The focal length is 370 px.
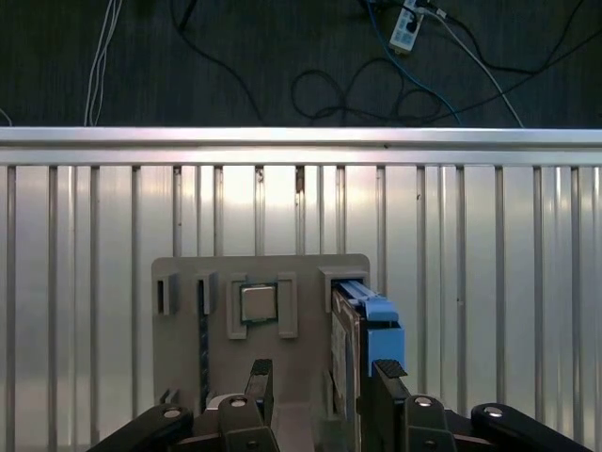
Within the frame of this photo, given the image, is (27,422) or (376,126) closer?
(27,422)

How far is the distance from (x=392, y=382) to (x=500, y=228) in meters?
0.30

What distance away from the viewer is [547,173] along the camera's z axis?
0.37 meters

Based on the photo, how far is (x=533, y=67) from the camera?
1.24 metres

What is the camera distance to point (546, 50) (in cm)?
124.2

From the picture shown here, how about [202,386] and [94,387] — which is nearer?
[202,386]

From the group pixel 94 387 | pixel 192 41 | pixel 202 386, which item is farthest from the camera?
pixel 192 41

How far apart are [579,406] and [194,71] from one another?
48.99 inches

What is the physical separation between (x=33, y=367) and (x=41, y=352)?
0.02 m

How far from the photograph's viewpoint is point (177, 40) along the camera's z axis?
1.20 m

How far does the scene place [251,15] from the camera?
120.6 cm

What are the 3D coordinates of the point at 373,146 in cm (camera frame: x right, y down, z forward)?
(7.4, -8.5, 37.1)

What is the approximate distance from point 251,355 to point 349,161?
210 millimetres

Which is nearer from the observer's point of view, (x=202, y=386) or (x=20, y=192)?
(x=202, y=386)

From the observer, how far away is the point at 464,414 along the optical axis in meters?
0.37

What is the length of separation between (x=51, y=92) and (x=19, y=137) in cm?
105.1

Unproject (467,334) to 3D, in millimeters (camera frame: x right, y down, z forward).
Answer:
(167, 103, 368)

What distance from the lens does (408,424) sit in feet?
0.32

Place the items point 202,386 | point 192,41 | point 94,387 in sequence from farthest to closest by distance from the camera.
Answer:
1. point 192,41
2. point 94,387
3. point 202,386

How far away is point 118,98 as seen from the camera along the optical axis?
118.9 centimetres

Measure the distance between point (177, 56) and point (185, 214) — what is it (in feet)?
3.40

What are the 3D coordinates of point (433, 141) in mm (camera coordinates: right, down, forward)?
(133, -89, 369)

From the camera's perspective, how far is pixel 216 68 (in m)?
1.20
